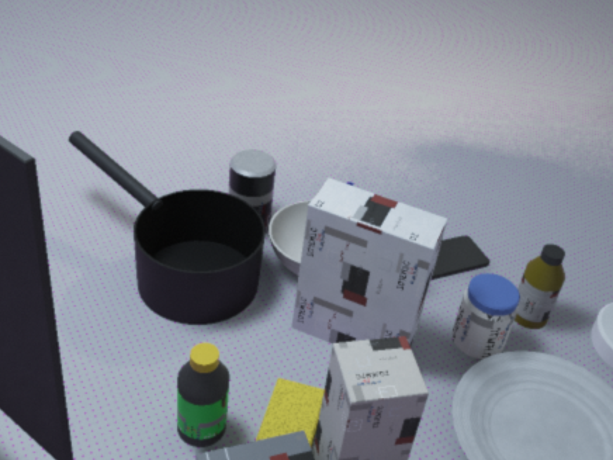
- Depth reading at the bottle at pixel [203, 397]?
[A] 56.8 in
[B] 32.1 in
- [B]
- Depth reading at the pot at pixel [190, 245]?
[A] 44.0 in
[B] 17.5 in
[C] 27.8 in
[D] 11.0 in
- [A]
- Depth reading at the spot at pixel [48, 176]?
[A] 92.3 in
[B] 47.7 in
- [B]
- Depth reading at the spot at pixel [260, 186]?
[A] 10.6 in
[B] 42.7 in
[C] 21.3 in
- [B]
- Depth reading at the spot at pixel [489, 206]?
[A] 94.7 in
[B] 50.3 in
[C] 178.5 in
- [B]
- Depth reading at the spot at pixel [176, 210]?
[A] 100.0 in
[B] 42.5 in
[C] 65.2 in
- [B]
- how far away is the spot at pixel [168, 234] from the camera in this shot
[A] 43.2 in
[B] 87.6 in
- [A]
